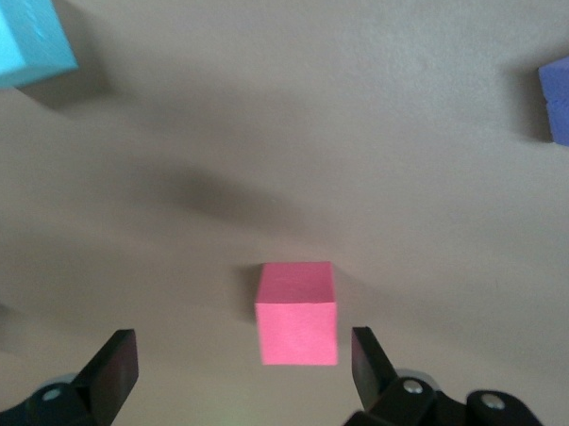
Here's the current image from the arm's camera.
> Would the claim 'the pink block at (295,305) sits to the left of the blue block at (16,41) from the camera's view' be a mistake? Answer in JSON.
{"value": "yes"}
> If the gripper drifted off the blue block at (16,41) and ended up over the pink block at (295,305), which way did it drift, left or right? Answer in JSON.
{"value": "right"}
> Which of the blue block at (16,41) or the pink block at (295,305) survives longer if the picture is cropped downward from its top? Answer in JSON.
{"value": "the pink block"}
